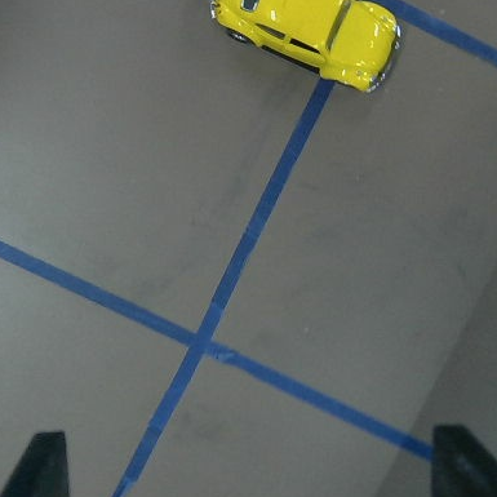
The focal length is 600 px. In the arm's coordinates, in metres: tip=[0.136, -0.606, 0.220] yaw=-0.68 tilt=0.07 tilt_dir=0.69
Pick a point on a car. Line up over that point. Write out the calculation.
Car: at (271, 5)
Where the gripper would land: (216, 301)
Gap right in the picture ≈ 0.033 m
Gap up in the picture ≈ 0.171 m
Picture right, in the arm's axes = (cos(yaw), sin(yaw)) = (cos(-0.68), sin(-0.68)) = (0.778, -0.629)
Picture up, in the arm's axes = (-sin(yaw), cos(yaw)) = (0.629, 0.778)
Move = gap right · picture right + gap up · picture up = 0.033 · (0.778, -0.629) + 0.171 · (0.629, 0.778) = (0.133, 0.112) m
New position = tip + move = (0.136, -0.606) + (0.133, 0.112) = (0.269, -0.494) m
Length of the move = √(0.133² + 0.112²) = 0.174 m
Lined up to begin with (within 0.02 m)? 0.174 ≥ 0.02, so no
